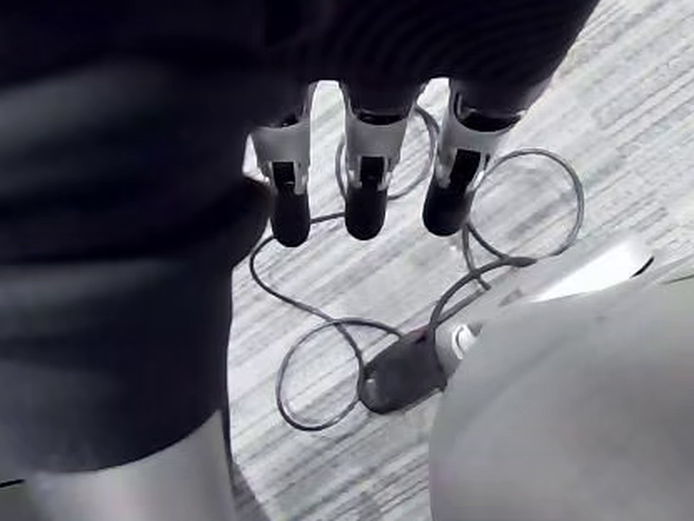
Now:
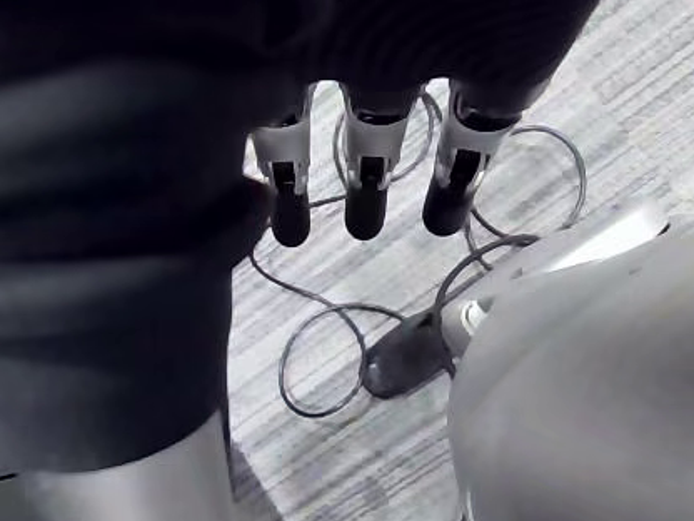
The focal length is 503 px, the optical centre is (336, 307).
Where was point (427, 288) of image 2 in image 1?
[426, 305]
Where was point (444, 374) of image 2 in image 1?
[438, 393]
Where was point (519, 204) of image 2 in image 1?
[518, 225]
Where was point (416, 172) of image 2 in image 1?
[415, 192]
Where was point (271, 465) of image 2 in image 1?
[266, 478]
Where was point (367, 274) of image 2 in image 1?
[366, 290]
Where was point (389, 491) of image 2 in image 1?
[384, 507]
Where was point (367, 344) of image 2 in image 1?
[365, 359]
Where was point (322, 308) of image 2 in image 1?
[321, 322]
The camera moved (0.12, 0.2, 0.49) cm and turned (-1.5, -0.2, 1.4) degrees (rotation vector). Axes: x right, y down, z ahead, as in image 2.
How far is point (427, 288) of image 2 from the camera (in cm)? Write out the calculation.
Same point in image 1: (426, 305)
Lens distortion: small
Without the rotation = (426, 305) rotated by (1.5, 0.2, -1.4) degrees = (428, 290)
Shift in y = 290 - 288 = 2 px, too small to triangulate
Depth by eye ≈ 55.0 cm
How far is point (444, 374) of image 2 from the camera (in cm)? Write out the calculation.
Same point in image 1: (438, 393)
Lens distortion: small
Without the rotation = (438, 393) rotated by (1.5, 0.2, -1.4) degrees = (441, 377)
Shift in x = 441 - 444 = -3 px, too small to triangulate
Depth by eye ≈ 54.2 cm
